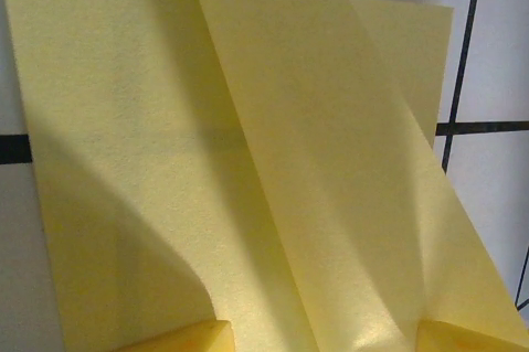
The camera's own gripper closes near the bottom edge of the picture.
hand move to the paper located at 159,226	29 mm left, 31 mm up and 4 mm back
